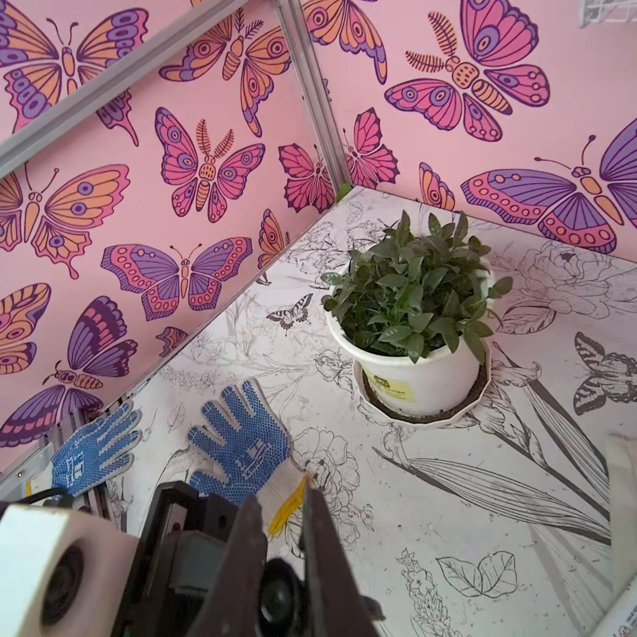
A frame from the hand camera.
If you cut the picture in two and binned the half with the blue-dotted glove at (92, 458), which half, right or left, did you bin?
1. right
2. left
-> 2.
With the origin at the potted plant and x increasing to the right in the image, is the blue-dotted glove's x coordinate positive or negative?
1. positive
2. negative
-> 2.
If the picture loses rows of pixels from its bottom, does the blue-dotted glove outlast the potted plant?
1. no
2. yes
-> 1.
